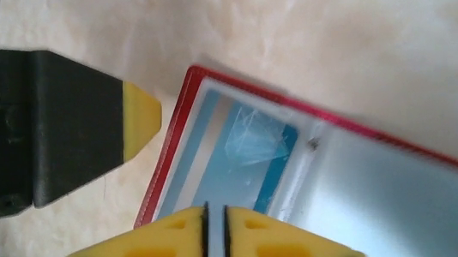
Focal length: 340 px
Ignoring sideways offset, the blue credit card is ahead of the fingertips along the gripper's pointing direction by 7.5 centimeters.
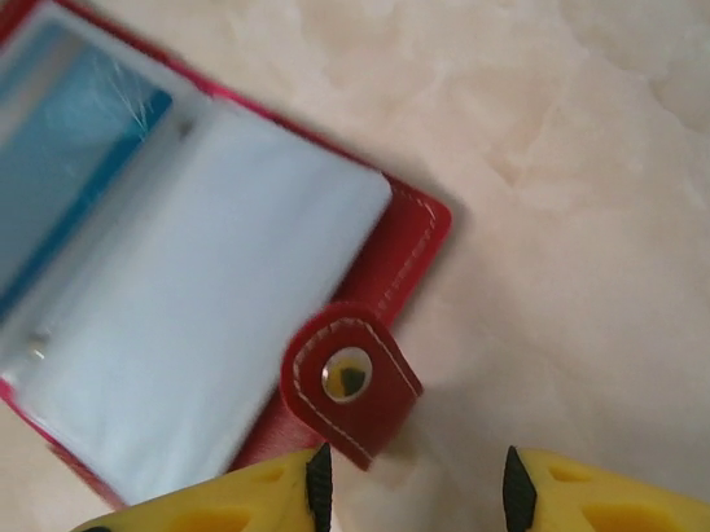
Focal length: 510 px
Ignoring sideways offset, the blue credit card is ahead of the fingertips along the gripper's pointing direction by 7.9 centimeters.
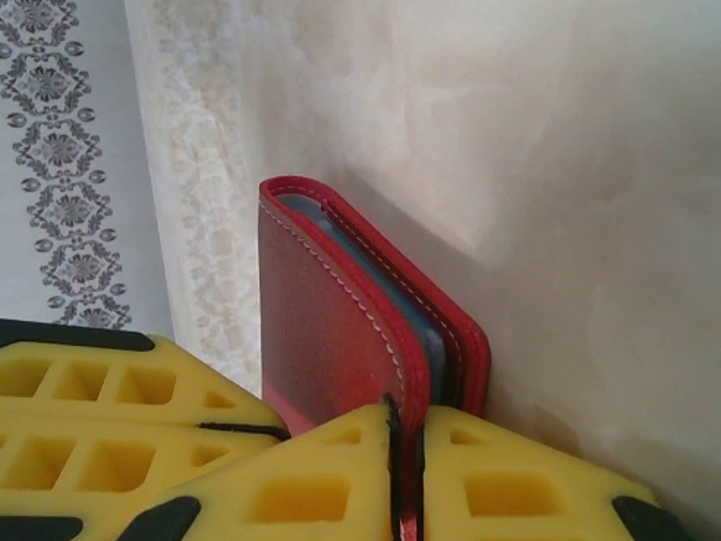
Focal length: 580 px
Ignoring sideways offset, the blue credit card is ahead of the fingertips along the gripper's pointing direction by 0.5 centimeters.
